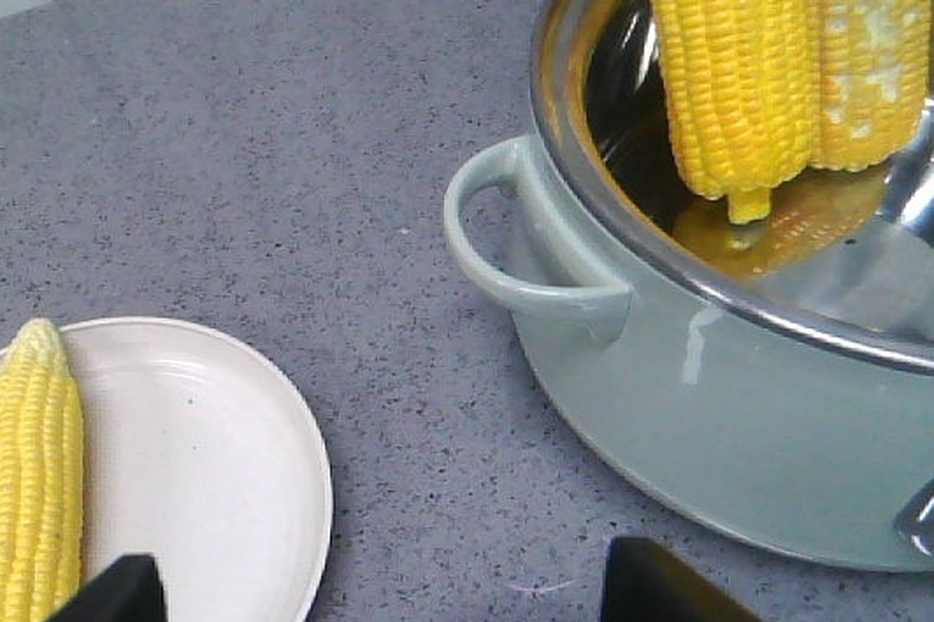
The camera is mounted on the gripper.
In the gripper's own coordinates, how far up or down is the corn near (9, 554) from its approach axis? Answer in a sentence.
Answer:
The up/down offset of the corn near (9, 554) from the tool axis, in the end effector's frame, is 0.095 metres down.
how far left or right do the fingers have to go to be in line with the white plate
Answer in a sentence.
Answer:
The horizontal offset in the image from the tool tip to the white plate is 0.067 metres left.
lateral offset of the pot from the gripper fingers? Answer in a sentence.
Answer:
Centering the tool tip on the pot calls for a sideways translation of 0.107 metres right.
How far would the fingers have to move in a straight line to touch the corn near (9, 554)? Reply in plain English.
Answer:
Straight-line range from the fingertips to the corn near (9, 554): 0.227 metres.
